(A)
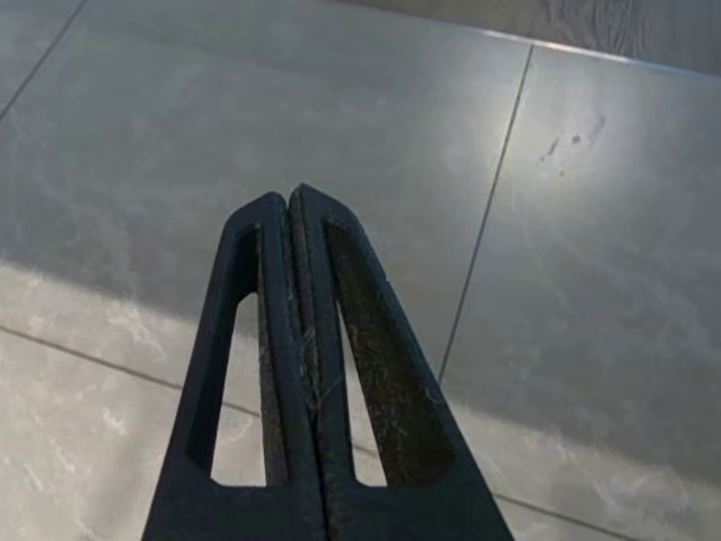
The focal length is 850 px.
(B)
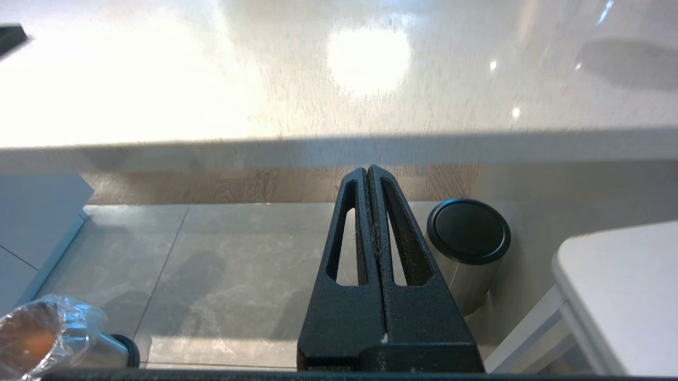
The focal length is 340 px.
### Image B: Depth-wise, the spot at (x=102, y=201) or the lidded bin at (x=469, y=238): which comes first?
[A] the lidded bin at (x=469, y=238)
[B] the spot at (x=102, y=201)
A

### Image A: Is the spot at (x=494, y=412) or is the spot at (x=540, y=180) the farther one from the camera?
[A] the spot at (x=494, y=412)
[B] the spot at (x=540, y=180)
B

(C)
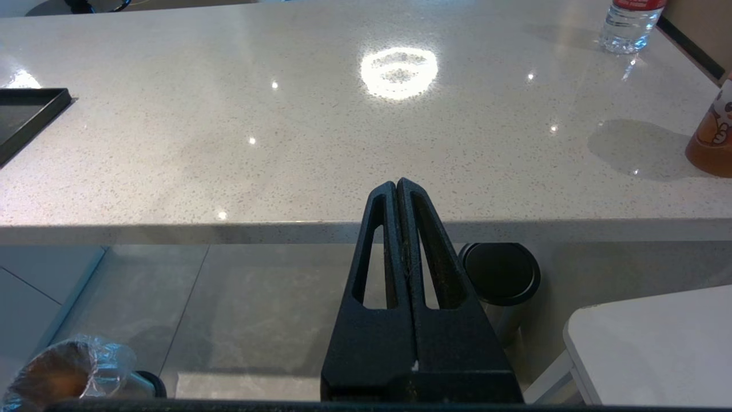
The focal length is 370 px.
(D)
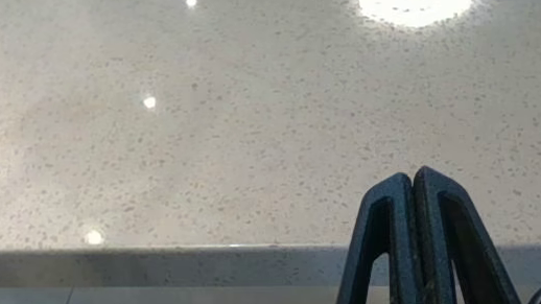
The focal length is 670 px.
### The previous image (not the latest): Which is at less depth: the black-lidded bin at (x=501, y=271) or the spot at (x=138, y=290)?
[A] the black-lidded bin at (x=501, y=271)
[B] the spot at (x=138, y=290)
A

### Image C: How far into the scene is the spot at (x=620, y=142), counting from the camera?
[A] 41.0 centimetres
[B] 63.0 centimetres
A

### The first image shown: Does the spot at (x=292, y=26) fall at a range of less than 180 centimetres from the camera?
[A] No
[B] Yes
B

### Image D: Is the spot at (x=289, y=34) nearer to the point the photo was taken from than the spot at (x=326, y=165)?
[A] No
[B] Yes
A

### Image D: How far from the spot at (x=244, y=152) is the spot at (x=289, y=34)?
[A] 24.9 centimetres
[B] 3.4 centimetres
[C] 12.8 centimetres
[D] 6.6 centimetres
C

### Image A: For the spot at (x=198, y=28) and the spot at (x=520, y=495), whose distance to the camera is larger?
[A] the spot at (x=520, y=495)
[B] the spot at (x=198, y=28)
B

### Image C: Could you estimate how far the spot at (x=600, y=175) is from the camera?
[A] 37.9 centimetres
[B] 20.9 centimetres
A

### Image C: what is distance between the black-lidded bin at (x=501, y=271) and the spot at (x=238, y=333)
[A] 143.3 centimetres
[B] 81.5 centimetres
B

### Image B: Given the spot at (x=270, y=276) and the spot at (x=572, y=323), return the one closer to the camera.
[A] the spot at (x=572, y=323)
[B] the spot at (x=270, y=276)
A

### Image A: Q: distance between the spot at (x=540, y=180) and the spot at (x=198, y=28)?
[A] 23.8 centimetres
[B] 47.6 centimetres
B

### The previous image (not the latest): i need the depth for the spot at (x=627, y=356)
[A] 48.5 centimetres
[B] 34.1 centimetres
B

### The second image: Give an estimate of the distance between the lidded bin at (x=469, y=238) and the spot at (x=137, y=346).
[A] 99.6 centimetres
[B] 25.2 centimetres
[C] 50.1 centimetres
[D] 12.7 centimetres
A

